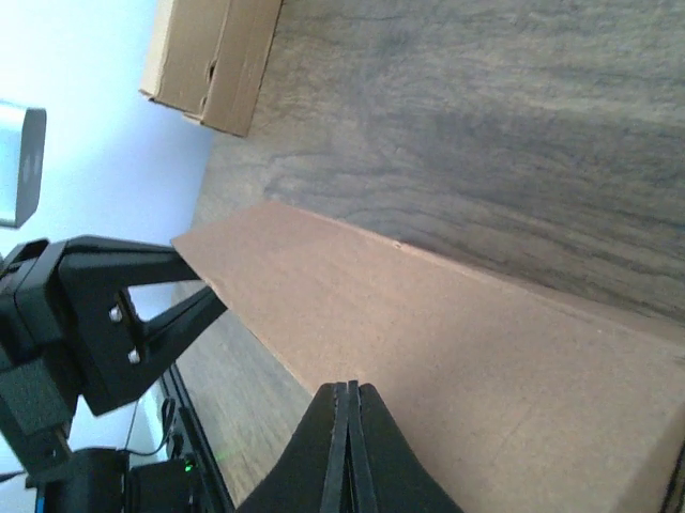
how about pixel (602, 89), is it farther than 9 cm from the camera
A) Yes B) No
A) Yes

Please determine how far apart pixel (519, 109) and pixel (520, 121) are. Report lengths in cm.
0.6 cm

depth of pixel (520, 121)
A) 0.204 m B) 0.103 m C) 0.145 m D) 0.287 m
A) 0.204 m

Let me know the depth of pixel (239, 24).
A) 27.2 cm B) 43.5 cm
B) 43.5 cm

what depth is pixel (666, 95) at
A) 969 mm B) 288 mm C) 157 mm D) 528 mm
C) 157 mm

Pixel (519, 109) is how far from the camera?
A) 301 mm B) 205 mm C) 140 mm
B) 205 mm

